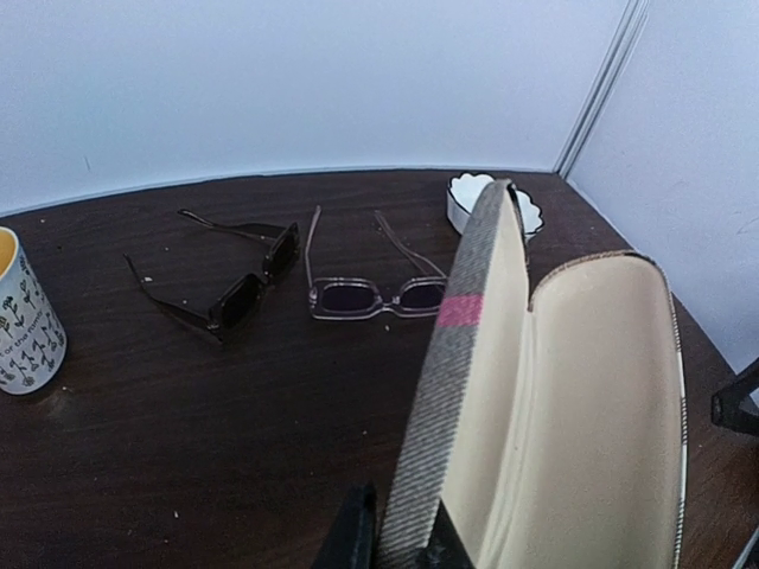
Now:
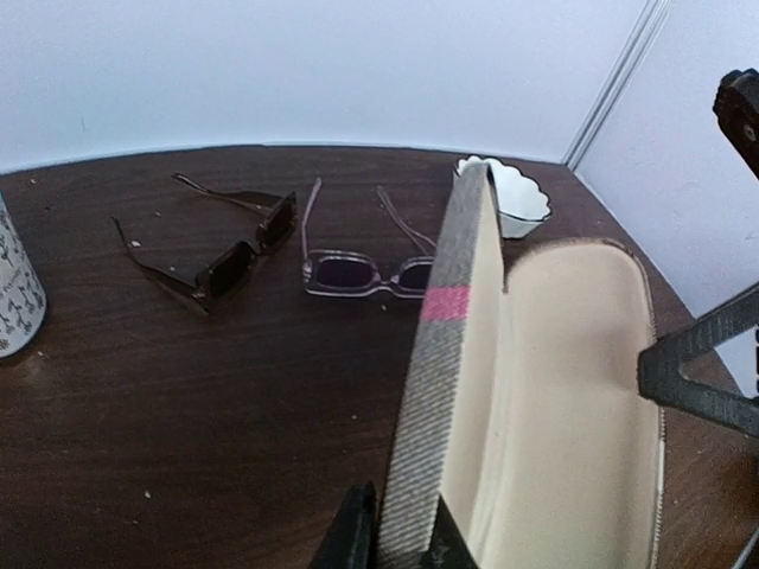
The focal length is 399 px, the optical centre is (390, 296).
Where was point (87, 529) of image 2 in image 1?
[120, 550]
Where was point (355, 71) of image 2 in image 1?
[346, 98]
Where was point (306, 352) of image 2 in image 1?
[317, 375]
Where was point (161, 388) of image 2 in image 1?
[183, 415]
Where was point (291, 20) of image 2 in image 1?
[281, 53]
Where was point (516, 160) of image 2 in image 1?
[508, 172]
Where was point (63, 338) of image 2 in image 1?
[85, 372]
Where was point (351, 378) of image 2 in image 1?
[360, 397]
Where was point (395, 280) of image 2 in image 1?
[396, 301]
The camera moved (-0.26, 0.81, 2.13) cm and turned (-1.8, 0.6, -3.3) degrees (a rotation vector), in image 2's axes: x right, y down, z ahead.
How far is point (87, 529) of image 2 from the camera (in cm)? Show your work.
In image 1: (120, 550)
Lens distortion: too large to triangulate
Depth ≈ 17.7 cm
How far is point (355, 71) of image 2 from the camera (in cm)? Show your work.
In image 1: (346, 98)
Lens distortion: too large to triangulate
Depth ≈ 48.5 cm
